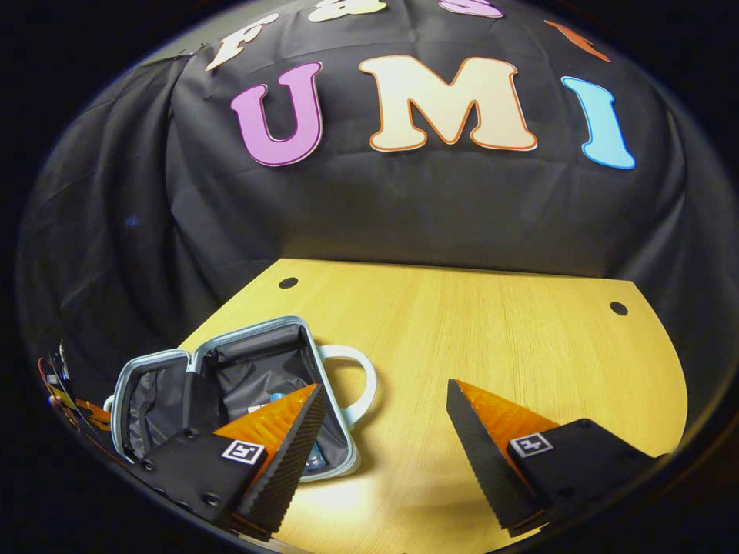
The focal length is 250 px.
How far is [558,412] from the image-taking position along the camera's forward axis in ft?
0.75

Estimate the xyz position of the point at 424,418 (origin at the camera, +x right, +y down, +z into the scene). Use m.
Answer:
(0.075, 0.225, 0.291)

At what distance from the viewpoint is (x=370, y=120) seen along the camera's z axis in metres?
0.47

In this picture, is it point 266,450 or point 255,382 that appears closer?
point 266,450

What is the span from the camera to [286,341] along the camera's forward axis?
1.337 ft

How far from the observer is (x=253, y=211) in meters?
0.72

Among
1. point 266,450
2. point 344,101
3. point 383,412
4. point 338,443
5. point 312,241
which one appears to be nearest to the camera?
point 266,450

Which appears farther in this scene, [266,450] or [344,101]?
[344,101]

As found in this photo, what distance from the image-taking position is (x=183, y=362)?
0.33m

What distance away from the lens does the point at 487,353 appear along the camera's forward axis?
14.75 inches

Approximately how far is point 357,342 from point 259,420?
0.36 metres

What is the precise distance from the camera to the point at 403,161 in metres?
0.51

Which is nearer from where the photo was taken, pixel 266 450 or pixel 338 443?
pixel 266 450

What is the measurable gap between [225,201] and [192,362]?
0.64 m

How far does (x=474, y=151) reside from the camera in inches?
17.46

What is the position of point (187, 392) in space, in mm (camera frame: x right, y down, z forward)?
(-275, 187, 254)

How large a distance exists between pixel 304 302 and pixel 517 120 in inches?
28.02

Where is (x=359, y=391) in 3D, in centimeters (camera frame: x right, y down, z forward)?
(-1.8, 20.1, 34.8)

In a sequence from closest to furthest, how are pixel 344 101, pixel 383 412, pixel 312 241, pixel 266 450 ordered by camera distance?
pixel 266 450, pixel 383 412, pixel 344 101, pixel 312 241

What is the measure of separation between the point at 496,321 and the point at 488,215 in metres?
0.28

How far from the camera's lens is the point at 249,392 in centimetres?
33.1

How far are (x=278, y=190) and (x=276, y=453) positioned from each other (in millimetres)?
717

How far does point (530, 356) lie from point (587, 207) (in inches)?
17.05
